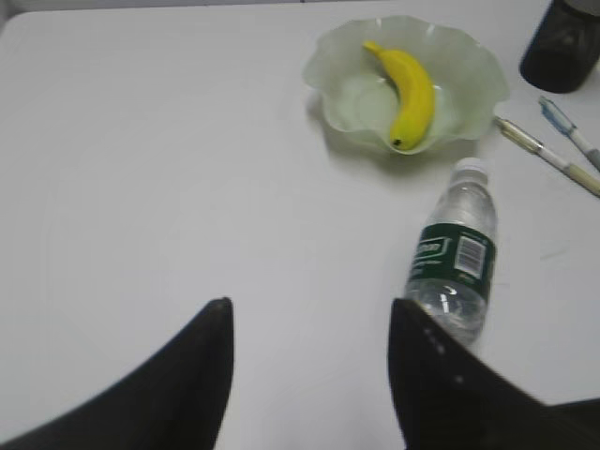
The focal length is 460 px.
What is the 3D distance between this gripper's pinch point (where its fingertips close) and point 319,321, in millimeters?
253

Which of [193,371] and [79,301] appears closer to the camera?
[193,371]

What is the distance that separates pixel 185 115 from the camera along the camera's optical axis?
51.0cm

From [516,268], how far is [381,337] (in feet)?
0.460

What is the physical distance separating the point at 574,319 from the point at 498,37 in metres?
0.406

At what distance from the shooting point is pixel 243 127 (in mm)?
501

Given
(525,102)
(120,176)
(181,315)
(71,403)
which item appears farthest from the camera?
(525,102)

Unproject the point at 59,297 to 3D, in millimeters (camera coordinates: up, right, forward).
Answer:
(-72, -193, 373)

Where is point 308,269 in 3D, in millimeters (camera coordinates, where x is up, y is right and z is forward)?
(-53, 7, 395)

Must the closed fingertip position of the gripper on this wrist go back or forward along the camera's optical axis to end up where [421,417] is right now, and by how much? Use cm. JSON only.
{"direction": "back", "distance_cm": 2.6}

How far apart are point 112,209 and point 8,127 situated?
171 mm

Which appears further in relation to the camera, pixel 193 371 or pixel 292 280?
pixel 292 280

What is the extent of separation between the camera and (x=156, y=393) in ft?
0.247

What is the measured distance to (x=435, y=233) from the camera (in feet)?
1.210

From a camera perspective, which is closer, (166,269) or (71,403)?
(71,403)

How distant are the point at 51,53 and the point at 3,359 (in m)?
0.391

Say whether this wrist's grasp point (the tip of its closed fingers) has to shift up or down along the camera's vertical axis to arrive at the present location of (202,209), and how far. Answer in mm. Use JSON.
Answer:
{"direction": "up", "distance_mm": 34}

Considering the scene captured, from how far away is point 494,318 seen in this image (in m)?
0.374

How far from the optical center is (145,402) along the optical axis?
7.2 cm

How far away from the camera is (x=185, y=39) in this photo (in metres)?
0.600

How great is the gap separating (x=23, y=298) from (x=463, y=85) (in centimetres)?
47.8

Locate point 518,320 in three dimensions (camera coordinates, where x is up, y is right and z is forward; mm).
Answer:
(-90, 176, 374)

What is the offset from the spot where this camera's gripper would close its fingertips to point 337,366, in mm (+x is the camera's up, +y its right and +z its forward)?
(-83, 26, 226)

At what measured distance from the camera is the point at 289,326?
363mm

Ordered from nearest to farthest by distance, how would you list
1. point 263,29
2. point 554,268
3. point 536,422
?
point 536,422 < point 554,268 < point 263,29

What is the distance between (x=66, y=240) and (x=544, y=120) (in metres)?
0.509

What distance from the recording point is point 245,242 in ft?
1.344
